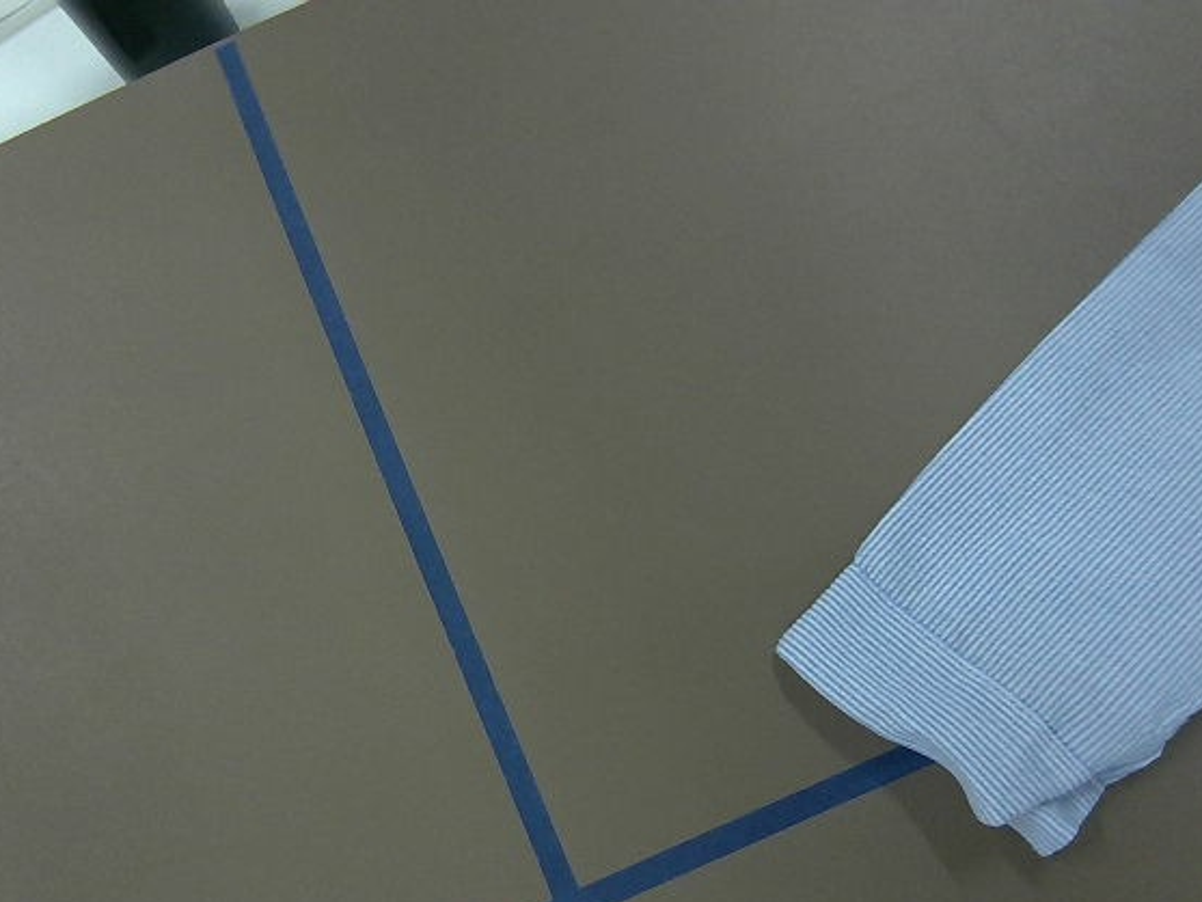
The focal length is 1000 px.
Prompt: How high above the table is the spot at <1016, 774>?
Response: approx. 2.4 cm

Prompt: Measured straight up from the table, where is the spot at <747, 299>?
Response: approx. 0.0 cm

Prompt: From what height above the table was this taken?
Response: approx. 38.0 cm

